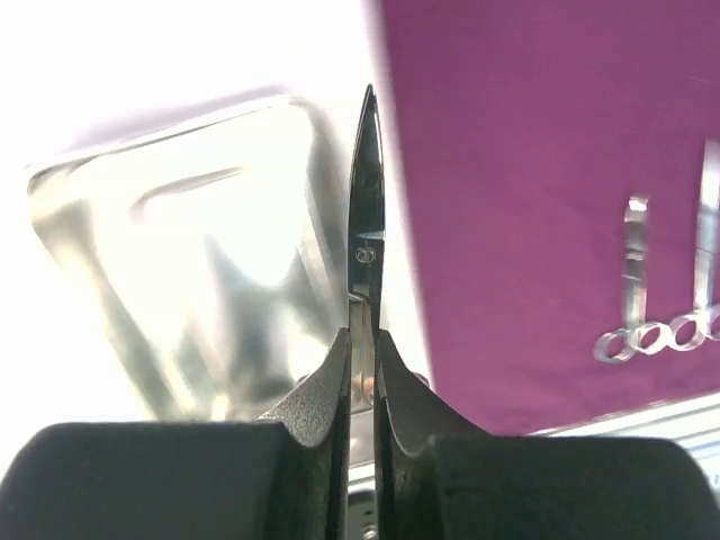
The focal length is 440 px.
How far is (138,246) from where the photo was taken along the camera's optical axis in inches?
9.92

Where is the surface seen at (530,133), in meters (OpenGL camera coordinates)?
(0.092, 0.079, -0.246)

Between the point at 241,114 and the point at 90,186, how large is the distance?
0.091 metres

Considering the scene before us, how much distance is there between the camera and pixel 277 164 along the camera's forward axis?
0.785 ft

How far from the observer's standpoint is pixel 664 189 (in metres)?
0.273

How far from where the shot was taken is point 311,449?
0.043 meters

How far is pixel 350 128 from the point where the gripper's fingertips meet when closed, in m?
0.130

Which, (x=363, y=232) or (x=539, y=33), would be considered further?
(x=539, y=33)

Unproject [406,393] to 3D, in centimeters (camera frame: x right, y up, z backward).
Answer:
(0.8, -2.4, -8.8)

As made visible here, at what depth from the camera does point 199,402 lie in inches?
12.14

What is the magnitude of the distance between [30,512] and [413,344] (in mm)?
284

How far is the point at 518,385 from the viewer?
1.098 feet

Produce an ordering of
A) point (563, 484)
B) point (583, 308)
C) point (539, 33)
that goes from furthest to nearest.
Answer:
1. point (583, 308)
2. point (539, 33)
3. point (563, 484)

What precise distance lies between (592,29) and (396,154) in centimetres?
11.9

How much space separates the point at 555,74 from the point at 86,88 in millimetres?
240

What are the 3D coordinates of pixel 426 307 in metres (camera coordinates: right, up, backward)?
(0.040, -0.023, -0.293)

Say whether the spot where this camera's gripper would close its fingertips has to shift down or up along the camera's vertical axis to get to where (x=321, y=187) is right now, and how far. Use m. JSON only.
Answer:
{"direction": "up", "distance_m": 0.069}

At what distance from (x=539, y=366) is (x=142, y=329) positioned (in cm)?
27.9

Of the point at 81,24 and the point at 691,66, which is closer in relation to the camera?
the point at 81,24

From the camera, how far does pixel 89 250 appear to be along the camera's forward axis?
25.0 centimetres

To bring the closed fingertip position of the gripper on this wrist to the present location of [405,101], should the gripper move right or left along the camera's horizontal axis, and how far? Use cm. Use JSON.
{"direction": "right", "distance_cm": 2.1}

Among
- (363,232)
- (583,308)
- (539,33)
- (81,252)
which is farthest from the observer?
(583,308)

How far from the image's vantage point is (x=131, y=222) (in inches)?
9.65

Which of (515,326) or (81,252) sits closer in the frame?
(81,252)

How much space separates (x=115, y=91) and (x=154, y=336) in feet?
0.482

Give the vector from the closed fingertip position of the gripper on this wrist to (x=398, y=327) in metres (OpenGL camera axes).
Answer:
(0.022, -0.017, -0.149)

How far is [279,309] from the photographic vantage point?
282 mm
